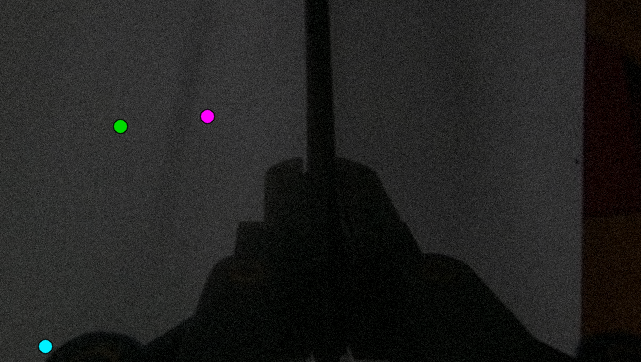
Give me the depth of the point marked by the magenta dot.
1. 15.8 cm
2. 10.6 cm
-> 1
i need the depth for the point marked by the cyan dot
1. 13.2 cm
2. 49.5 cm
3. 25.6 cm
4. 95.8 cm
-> 1
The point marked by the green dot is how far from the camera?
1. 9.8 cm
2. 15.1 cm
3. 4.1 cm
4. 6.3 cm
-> 2
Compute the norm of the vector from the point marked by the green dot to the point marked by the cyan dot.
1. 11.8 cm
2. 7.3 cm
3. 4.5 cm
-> 2
